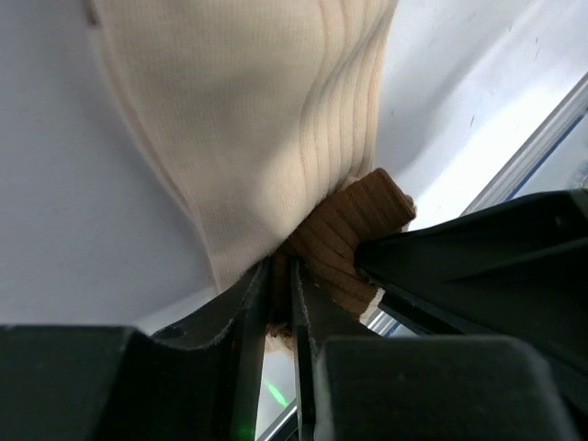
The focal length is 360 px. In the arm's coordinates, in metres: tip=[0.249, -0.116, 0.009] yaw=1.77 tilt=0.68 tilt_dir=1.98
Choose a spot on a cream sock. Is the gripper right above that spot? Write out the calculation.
Cream sock: pixel (248, 119)
Going straight down, the gripper lands at: (269, 255)
Offset right in the image ~ -0.010 m
Offset up in the image ~ 0.069 m
Image right, in the arm's axes = (cos(yaw), sin(yaw)) = (cos(1.77), sin(1.77)) = (-0.198, 0.980)
Image up, in the arm's axes = (-sin(yaw), cos(yaw)) = (-0.980, -0.198)
Move = offset right * image right + offset up * image up = -0.010 * (-0.198, 0.980) + 0.069 * (-0.980, -0.198) = (-0.066, -0.023) m
Target = tip + move = (0.249, -0.116) + (-0.066, -0.023) = (0.183, -0.139) m
Length of the move = sqrt((-0.066)**2 + (-0.023)**2) = 0.070 m
Lined up (within 0.02 m)? 0.070 >= 0.02, so no
